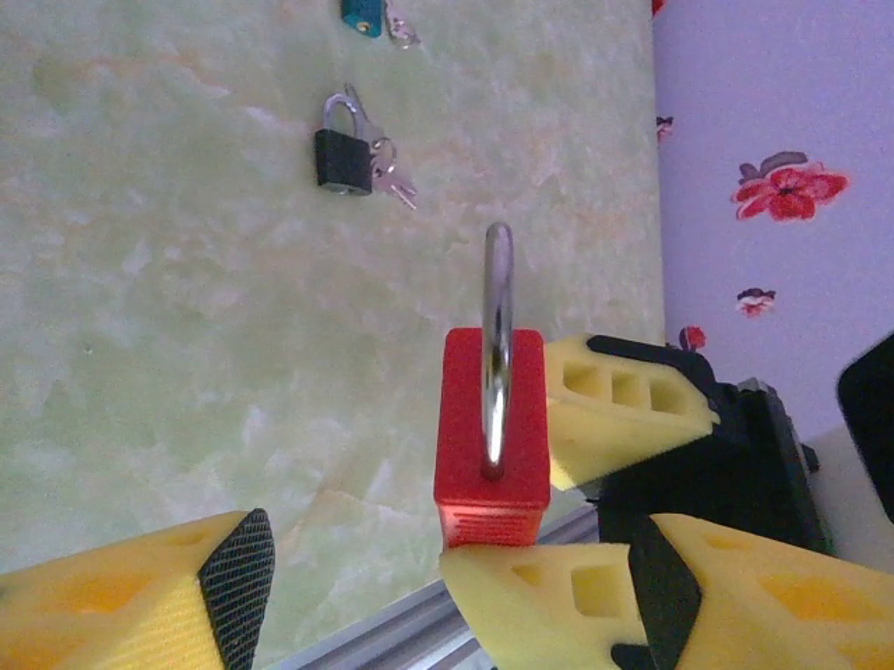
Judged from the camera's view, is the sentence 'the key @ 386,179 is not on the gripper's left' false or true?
false
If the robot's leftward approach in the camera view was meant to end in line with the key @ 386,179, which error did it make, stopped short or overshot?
stopped short
